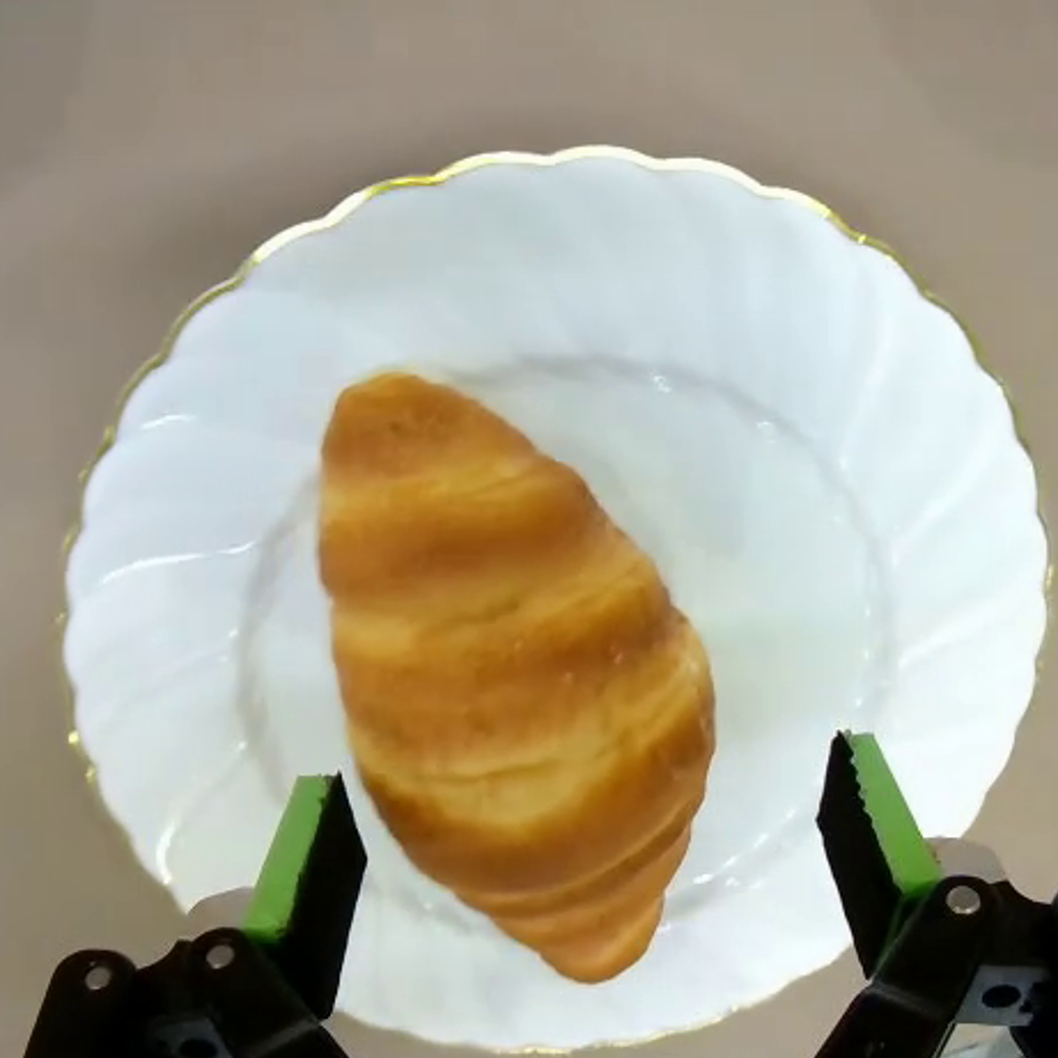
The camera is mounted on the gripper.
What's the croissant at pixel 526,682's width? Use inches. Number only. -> 2.5
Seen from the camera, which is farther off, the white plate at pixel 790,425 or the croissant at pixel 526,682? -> white plate
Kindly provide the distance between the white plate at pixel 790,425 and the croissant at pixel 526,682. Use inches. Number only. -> 2.9
